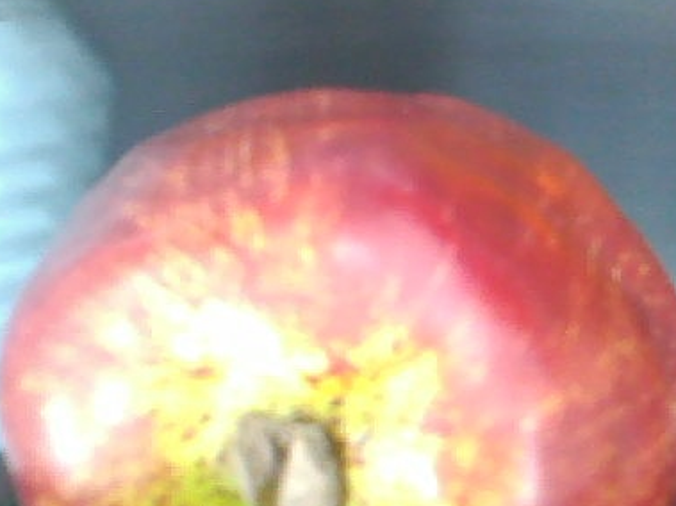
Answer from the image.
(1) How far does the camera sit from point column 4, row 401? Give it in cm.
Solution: Maybe 9.2 cm.
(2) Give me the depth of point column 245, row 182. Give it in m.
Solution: 0.086 m or so.
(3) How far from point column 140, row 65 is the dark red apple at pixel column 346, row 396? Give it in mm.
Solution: 296 mm or so.
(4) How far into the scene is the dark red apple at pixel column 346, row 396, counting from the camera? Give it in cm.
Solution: Its depth is about 8.3 cm.
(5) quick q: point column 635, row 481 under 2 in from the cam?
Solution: No
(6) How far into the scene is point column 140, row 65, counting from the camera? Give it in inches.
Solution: Roughly 14.0 in.
